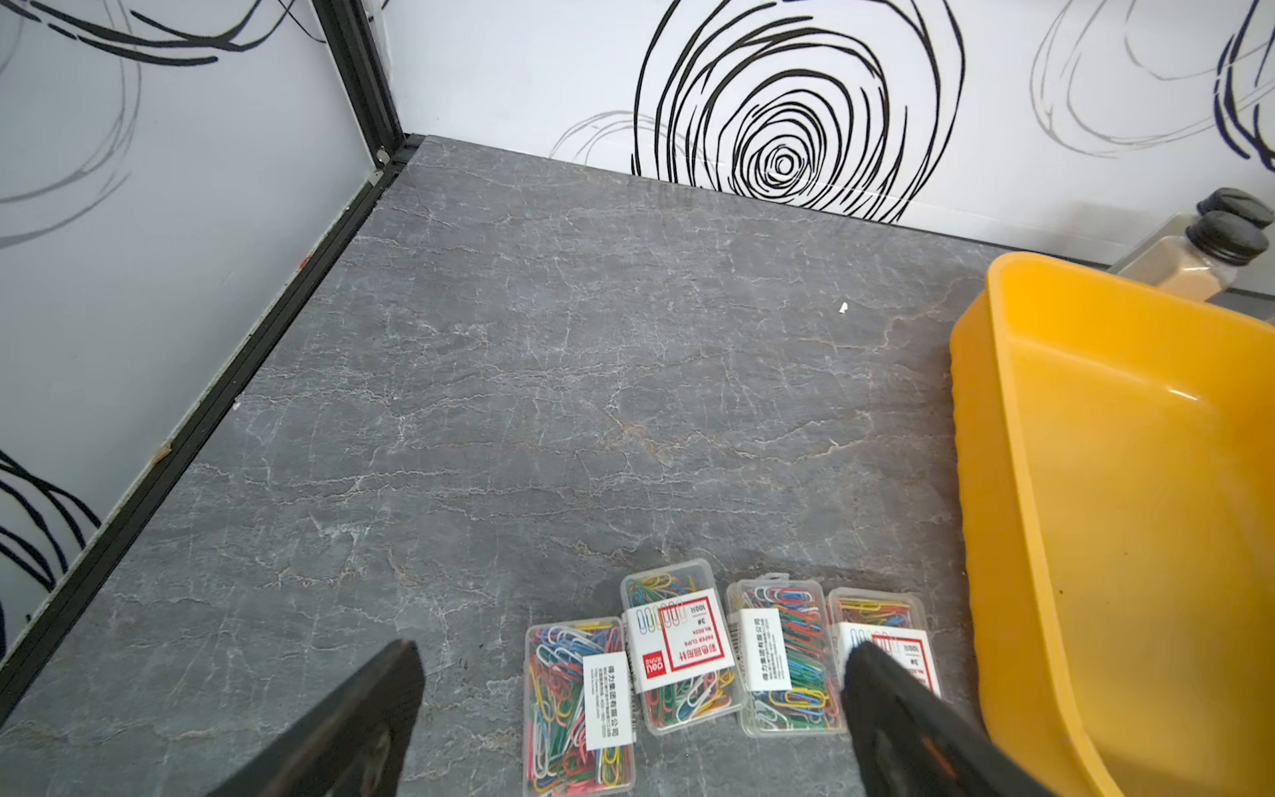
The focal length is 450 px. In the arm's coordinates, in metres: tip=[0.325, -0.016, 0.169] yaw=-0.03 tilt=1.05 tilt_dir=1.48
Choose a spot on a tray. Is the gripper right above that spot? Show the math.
Tray: pixel (1001, 414)
Spot straight below the gripper: (603, 689)
Gap right in the picture: about 0.237 m
Gap up in the picture: about 0.135 m
Picture right, in the arm's axes = (cos(yaw), sin(yaw)) = (cos(-0.03), sin(-0.03)) = (1.000, -0.030)
Picture up, in the arm's axes = (-sin(yaw), cos(yaw)) = (0.030, 1.000)
Move = gap right * picture right + gap up * picture up = 0.237 * (1.000, -0.030) + 0.135 * (0.030, 1.000) = (0.241, 0.128) m
New position = tip + move = (0.325, -0.016) + (0.241, 0.128) = (0.566, 0.112) m
Length of the move = sqrt(0.241^2 + 0.128^2) = 0.273 m
Lined up (within 0.02 m)? 0.273 >= 0.02, so no
